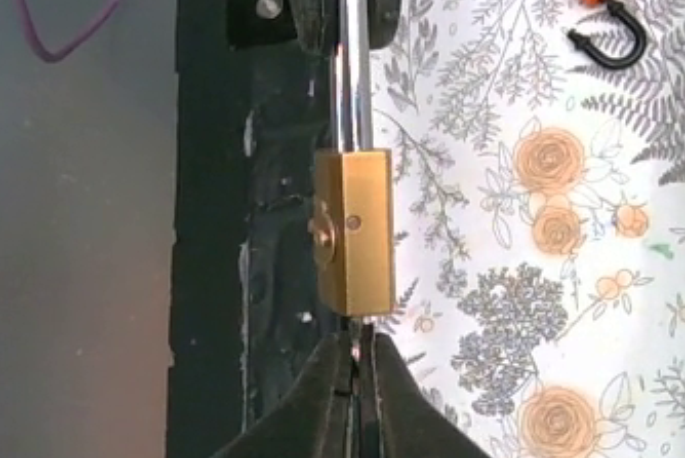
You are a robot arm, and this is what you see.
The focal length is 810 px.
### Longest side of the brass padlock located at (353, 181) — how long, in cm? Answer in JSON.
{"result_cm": 2.6}

